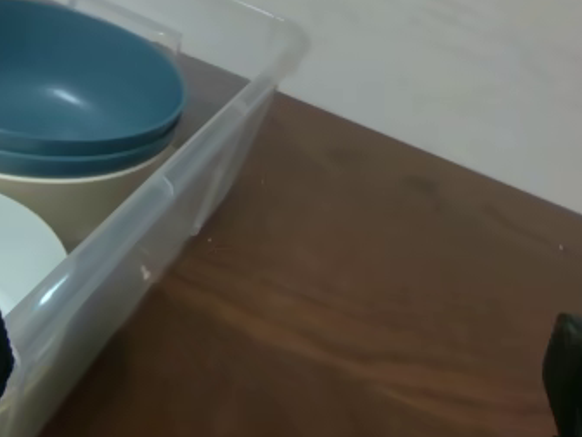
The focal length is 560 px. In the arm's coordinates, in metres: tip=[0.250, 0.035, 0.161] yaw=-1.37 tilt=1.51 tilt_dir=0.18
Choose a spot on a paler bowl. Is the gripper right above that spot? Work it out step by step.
Paler bowl: pixel (4, 182)
Where the gripper would land: below the picture
Gap right in the picture ≈ -0.103 m
Gap up in the picture ≈ 0.155 m
Picture right, in the arm's axes = (cos(yaw), sin(yaw)) = (cos(-1.37), sin(-1.37)) = (0.199, -0.980)
Picture up, in the arm's axes = (-sin(yaw), cos(yaw)) = (0.980, 0.199)
Move = gap right * picture right + gap up * picture up = -0.103 * (0.199, -0.980) + 0.155 * (0.980, 0.199) = (0.131, 0.132) m
Goal = tip + move = (0.250, 0.035) + (0.131, 0.132) = (0.381, 0.167) m
Distance to move = sqrt(0.131^2 + 0.132^2) = 0.186 m
Lined up (within 0.02 m)? 0.186 >= 0.02, so no
